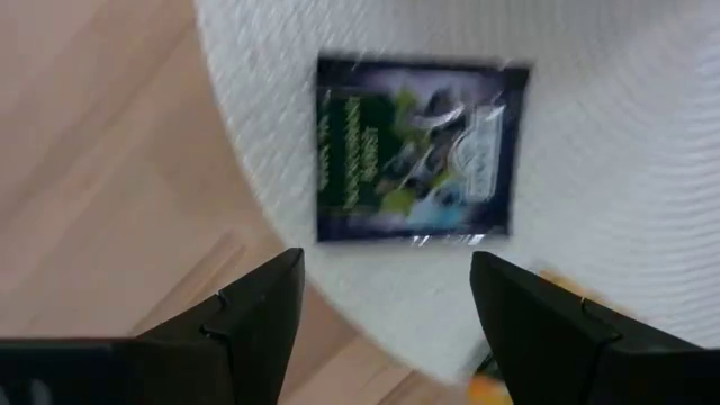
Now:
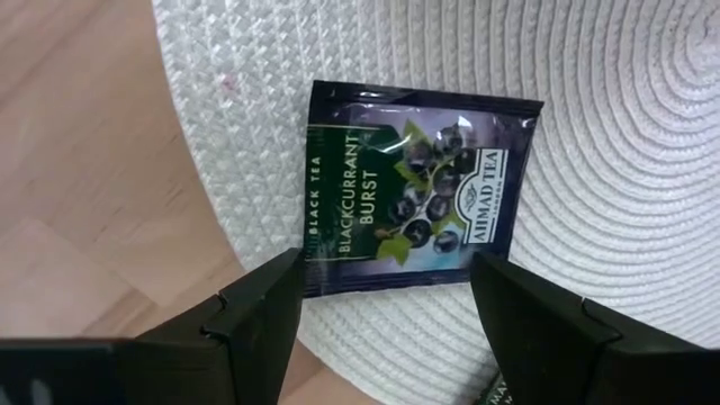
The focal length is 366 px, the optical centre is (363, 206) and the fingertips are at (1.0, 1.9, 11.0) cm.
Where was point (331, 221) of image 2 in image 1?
[340, 174]
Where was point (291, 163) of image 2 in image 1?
[305, 124]
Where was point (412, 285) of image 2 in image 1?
[417, 233]
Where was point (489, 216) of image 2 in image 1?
[488, 171]
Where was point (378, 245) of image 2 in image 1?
[382, 198]
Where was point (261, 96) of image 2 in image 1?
[279, 67]
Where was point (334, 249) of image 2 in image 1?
[344, 200]
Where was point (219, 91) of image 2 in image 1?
[246, 66]
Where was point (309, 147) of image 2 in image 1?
[319, 110]
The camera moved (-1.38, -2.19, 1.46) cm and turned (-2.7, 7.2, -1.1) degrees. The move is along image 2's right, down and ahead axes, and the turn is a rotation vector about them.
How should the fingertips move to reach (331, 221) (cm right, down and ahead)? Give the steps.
In image 1: (340, 174)
Lens distortion: small
Corrected for the turn = (340, 174) rotated by (2.7, -7.2, 1.1) degrees = (294, 155)
Disparity in y = 155 - 221 = -66 px
Pixels from centre = 155 - 206 = -51 px
Depth = (focal length * move down - pixels from centre * move ahead) / disparity = (366 * (-2.19) - (-51) * 1.46) / (-66) = (-801.54 - (-74.46)) / (-66) = -727.08 / (-66) = 11.0 cm
Right of the camera = (x - centre x) * depth / focal length = (331 - 363) * 11.0 / 366 = -1.0 cm
Down from the camera = (y - centre y) * depth / focal length = (221 - 206) * 11.0 / 366 = 0.5 cm
Offset = (right, down, depth) - fingertips = (-1.0, 0.5, 11.0) - (1.0, 1.9, 11.0) = (-2.0, -1.4, 0.0) cm
Would closing now pinch that exact spot? maybe
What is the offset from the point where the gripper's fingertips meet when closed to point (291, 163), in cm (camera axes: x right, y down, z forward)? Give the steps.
In image 1: (305, 124)
Lens distortion: small
Corrected for the turn = (305, 124) rotated by (2.7, -7.2, 1.1) degrees = (257, 101)
Disparity in y = 101 - 163 = -62 px
Pixels from centre = 101 - 206 = -105 px
Depth = (focal length * move down - pixels from centre * move ahead) / disparity = (366 * (-2.19) - (-105) * 1.46) / (-62) = (-801.54 - (-153.3)) / (-62) = -648.24 / (-62) = 10.5 cm
Right of the camera = (x - centre x) * depth / focal length = (291 - 363) * 10.5 / 366 = -2.1 cm
Down from the camera = (y - centre y) * depth / focal length = (163 - 206) * 10.5 / 366 = -1.2 cm
Offset = (right, down, depth) - fingertips = (-2.1, -1.2, 10.5) - (1.0, 1.9, 11.0) = (-3.1, -3.1, -0.5) cm
Would closing now pinch that exact spot? no
